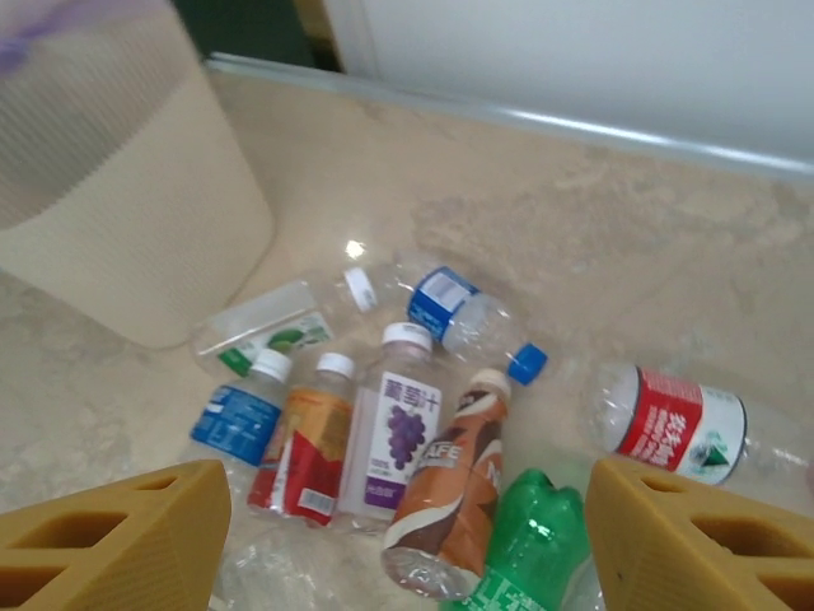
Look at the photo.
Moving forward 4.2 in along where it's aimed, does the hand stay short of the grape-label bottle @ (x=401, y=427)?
yes

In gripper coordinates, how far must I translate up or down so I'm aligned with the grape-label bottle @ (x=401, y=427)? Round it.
7 in down

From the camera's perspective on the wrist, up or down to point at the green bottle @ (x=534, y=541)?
down

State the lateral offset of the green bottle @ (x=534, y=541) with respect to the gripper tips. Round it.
3 in to the right

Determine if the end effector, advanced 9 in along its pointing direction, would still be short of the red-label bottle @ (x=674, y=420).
no

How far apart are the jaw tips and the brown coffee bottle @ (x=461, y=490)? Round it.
9 in

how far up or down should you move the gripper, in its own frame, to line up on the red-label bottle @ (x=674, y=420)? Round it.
5 in down

